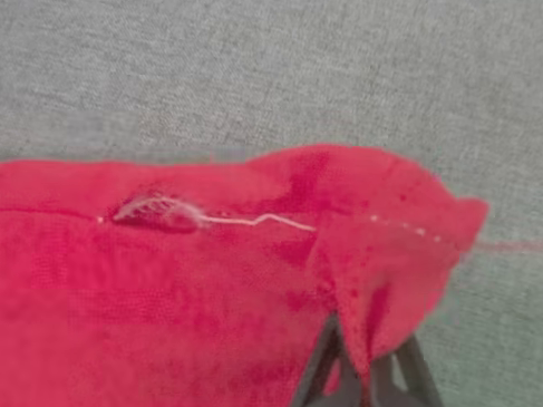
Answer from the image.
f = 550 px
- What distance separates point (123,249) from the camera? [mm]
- Roughly 171 millimetres from the viewpoint.
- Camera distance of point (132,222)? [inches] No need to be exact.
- About 7 inches from the camera.
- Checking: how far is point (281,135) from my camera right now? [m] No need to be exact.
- 0.19 metres from the camera.
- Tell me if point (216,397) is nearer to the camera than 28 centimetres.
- Yes
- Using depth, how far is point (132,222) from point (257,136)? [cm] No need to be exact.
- approx 5 centimetres
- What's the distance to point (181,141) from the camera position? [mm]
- The depth is 188 millimetres.
